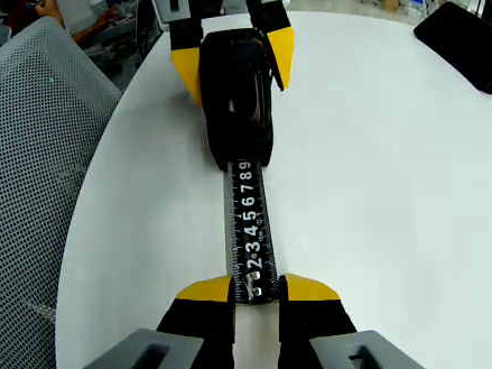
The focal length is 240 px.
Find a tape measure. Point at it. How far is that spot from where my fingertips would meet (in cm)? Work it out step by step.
Where the fingertips would meet: at (265, 266), depth ≈ 12.5 cm
Tape measure: at (253, 271), depth ≈ 11.5 cm
Forward = object depth − fingertip depth = 11.5 − 12.5 = -1.0 cm
Right of the fingertips ≈ -0.7 cm
Down from the fingertips ≈ -0.2 cm
Straight-line distance = √(forward² + right² + down²) = √((-1.0)² + (-0.7)² + (-0.2)²) = 1.2 cm
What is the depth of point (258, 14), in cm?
14.9
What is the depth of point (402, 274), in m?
0.120
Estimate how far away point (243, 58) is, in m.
0.140
